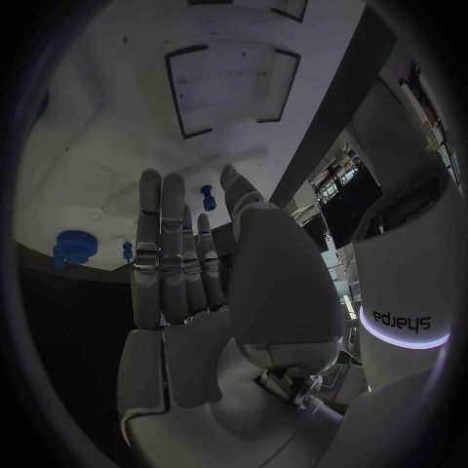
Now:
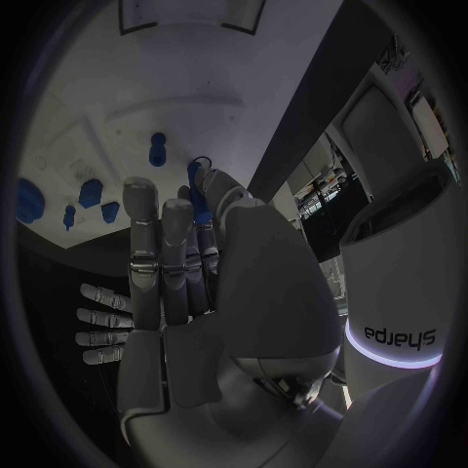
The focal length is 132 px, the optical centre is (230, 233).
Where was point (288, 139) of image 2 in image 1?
[302, 160]
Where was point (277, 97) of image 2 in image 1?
[293, 138]
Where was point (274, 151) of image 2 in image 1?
[291, 171]
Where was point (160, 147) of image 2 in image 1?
[210, 197]
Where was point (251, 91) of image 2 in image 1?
[273, 142]
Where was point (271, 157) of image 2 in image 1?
[289, 175]
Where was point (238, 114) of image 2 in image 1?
[264, 159]
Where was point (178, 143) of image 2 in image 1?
[220, 188]
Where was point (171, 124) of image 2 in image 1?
[215, 178]
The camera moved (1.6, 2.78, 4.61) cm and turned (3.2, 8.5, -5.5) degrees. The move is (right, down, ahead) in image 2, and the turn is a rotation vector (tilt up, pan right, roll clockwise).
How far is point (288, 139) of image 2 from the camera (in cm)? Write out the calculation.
Match in image 1: (302, 160)
Lens distortion: too large to triangulate
Estimated depth ≈ 14.3 cm
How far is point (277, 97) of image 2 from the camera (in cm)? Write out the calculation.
Match in image 1: (293, 138)
Lens distortion: too large to triangulate
Estimated depth ≈ 9.0 cm
